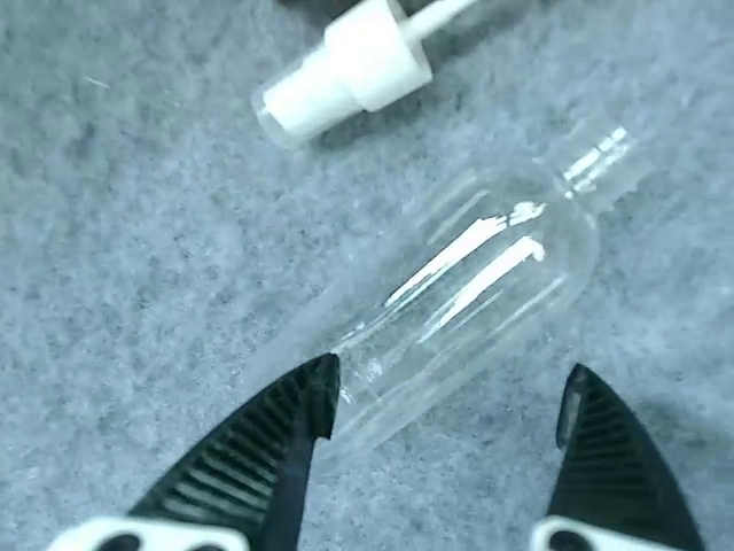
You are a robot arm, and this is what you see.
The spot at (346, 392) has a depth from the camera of 17 centimeters.
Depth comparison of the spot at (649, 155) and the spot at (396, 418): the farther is the spot at (396, 418).
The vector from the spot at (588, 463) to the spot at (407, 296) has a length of 7 centimeters.
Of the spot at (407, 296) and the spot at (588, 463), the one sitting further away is the spot at (407, 296).
